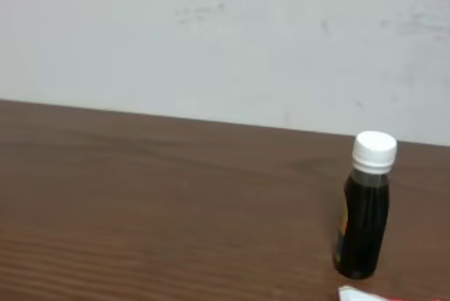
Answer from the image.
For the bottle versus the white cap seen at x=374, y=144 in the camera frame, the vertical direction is down.
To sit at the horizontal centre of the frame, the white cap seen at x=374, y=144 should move left.
